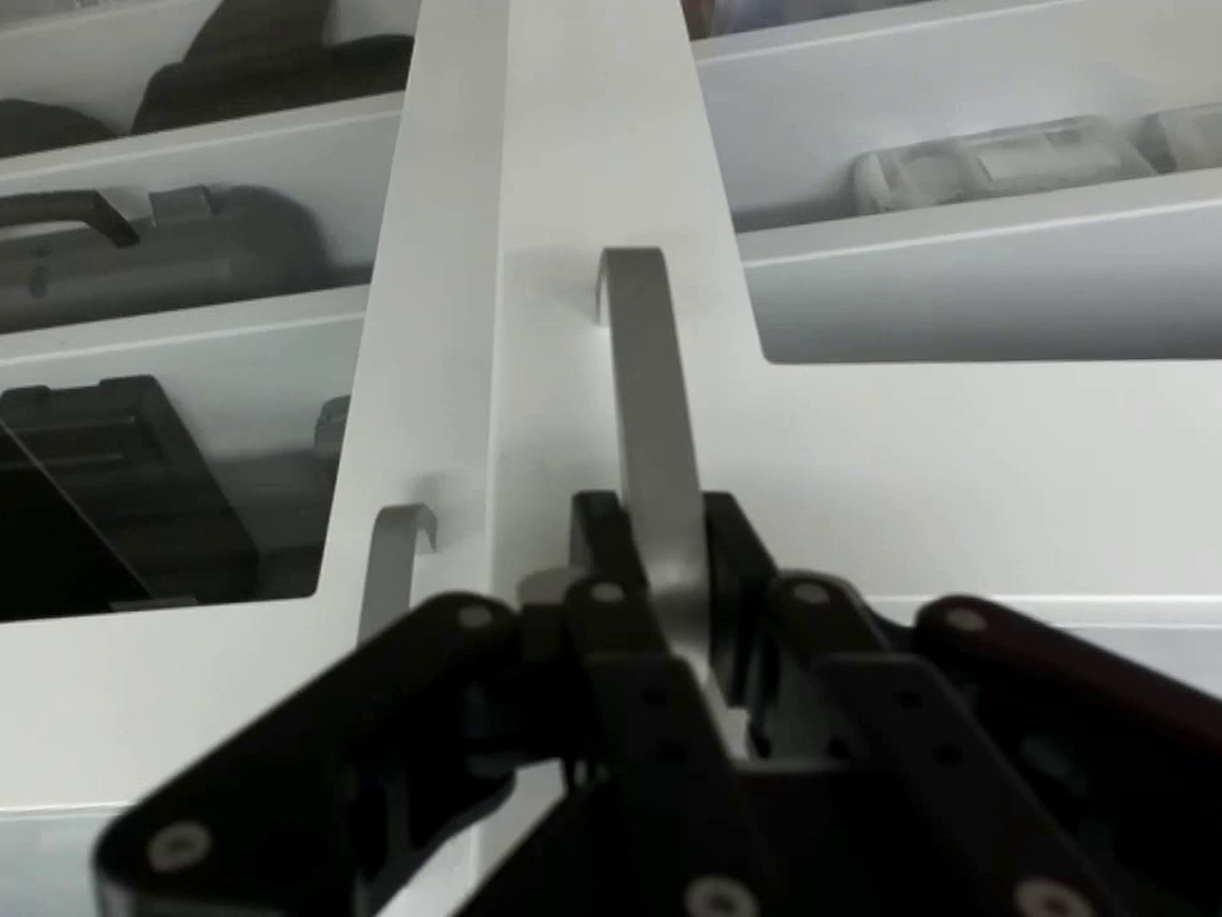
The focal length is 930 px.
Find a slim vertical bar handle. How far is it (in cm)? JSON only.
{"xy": [652, 394], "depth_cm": 17.5}
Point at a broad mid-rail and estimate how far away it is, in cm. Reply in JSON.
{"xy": [1057, 484], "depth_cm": 19.4}
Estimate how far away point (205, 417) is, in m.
0.54
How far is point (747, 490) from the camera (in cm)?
19.6
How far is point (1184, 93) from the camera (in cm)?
58.1
